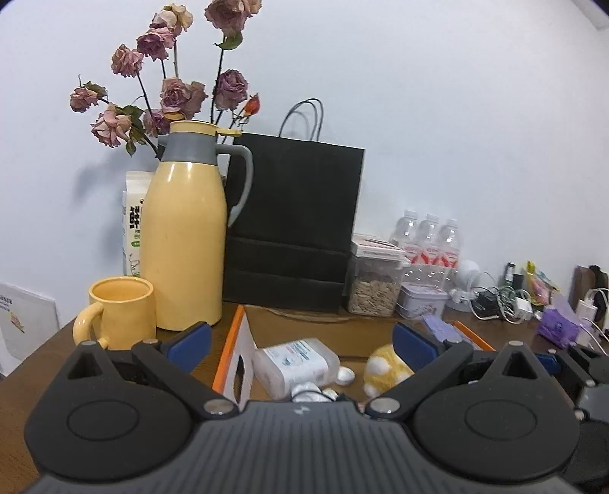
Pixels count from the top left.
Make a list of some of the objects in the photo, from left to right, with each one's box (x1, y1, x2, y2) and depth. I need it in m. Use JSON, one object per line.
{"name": "yellow mug", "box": [73, 276, 156, 350], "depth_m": 0.292}
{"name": "dried rose", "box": [91, 103, 131, 147], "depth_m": 0.343}
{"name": "dried rose", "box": [111, 44, 144, 78], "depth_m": 0.348}
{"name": "white milk carton", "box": [123, 171, 154, 277], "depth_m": 0.434}
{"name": "dried rose", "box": [137, 27, 175, 60], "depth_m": 0.301}
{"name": "dried rose", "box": [143, 109, 171, 137], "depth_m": 0.385}
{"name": "dried rose", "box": [159, 78, 207, 120], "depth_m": 0.368}
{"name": "dried rose", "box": [215, 70, 248, 111], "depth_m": 0.392}
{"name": "black paper bag", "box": [223, 134, 364, 311], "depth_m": 0.535}
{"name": "dried rose", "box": [243, 93, 260, 117], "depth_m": 0.375}
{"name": "clear plastic food container", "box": [347, 236, 408, 317], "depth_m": 0.538}
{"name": "yellow plush toy", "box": [363, 344, 414, 398], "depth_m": 0.254}
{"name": "white plastic bottle", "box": [390, 210, 421, 263], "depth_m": 0.643}
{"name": "white plastic tub", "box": [397, 283, 449, 320], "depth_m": 0.560}
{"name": "white plastic bottle", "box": [413, 214, 440, 264], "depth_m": 0.651}
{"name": "white plastic bottle", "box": [433, 219, 462, 268], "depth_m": 0.654}

